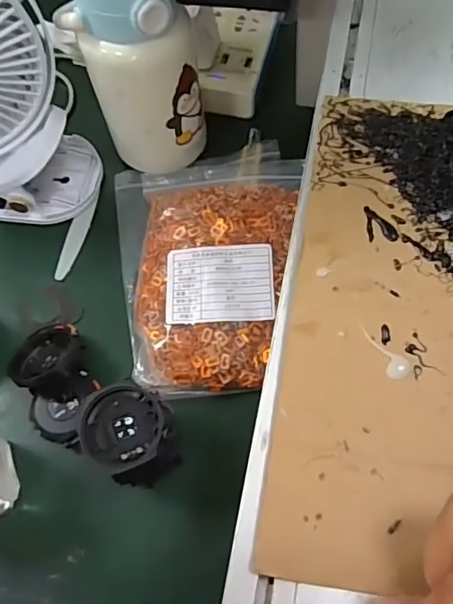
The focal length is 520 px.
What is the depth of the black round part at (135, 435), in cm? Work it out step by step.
Edge pixels: (77, 434), (175, 434)
Physical size ≈ 6.2 cm
Size in pixels = 175 - 77 = 98 px
Distance from the camera = focal length · physical size / size in pixels = 520 · 6.2 / 98 = 32.9 cm
